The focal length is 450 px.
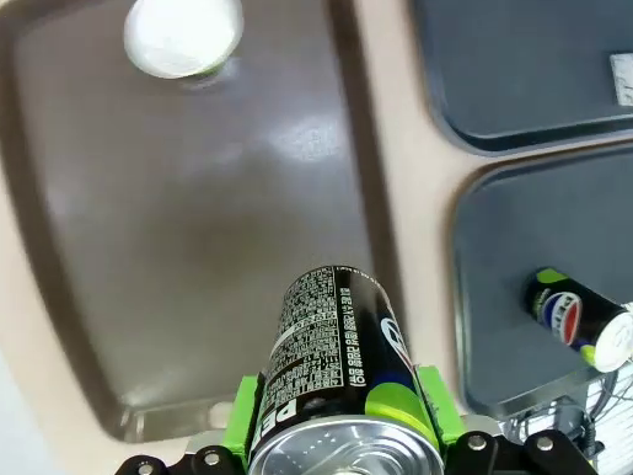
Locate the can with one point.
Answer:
(339, 375)

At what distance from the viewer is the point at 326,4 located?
0.30 meters

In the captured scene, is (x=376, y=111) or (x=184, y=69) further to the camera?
(x=376, y=111)

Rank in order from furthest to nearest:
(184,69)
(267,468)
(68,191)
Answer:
(68,191) → (184,69) → (267,468)

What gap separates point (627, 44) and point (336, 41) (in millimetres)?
301

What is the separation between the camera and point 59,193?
12.37 inches

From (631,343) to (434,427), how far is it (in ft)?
0.95

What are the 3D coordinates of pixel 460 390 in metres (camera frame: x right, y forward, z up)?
(0.142, 0.407, -0.150)

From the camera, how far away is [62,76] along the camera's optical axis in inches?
11.48

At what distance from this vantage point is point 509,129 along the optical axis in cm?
34.9

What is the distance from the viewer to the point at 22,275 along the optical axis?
0.33m

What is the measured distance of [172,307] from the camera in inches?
13.80

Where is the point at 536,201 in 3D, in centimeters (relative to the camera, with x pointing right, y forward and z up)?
(19.8, 36.9, 3.4)

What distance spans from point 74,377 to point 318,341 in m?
0.30

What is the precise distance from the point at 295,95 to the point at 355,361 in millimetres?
244

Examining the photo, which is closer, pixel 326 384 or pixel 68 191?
pixel 326 384

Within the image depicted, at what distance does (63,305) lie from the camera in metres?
0.33

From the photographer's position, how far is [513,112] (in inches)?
13.58
